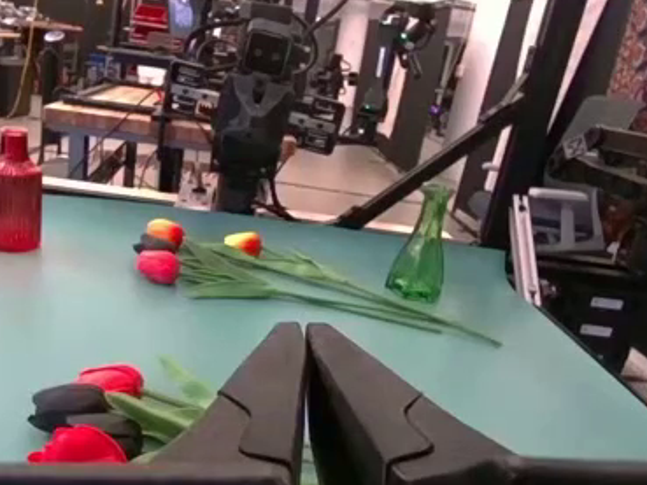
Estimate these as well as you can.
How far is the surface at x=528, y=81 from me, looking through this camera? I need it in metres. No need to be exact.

0.74

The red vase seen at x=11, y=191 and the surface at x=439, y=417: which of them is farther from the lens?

red vase seen at x=11, y=191

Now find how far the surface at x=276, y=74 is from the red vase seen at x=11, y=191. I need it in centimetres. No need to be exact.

30

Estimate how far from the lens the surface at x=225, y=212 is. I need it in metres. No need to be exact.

0.75

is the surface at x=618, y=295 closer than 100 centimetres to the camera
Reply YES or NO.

YES

